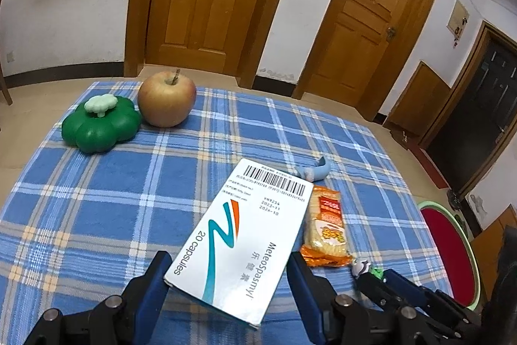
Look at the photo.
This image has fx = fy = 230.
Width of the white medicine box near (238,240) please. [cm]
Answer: 4.7 cm
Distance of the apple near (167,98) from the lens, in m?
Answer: 0.228 m
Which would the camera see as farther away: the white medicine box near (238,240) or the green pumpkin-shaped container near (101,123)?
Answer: the green pumpkin-shaped container
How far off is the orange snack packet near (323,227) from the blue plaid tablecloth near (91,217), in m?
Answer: 0.199 m
